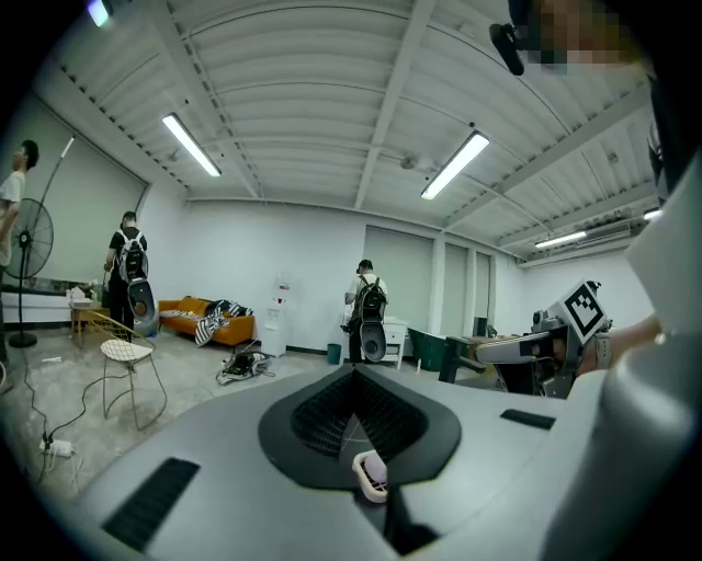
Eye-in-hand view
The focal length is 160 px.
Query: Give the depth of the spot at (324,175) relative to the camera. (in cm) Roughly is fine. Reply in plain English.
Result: I'd say 241 cm.
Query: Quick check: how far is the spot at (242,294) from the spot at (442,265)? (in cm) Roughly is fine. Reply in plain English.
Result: I get 403 cm.
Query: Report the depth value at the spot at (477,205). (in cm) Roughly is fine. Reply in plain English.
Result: I'd say 225 cm.
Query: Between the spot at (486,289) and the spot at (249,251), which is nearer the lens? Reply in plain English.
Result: The spot at (249,251), it seems.
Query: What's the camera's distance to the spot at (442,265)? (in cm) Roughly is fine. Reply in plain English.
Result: About 327 cm from the camera.
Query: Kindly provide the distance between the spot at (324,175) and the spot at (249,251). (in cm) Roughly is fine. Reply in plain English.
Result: Best guess: 193 cm.
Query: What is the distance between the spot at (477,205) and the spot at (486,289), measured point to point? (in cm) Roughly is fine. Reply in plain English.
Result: It comes to 237 cm.
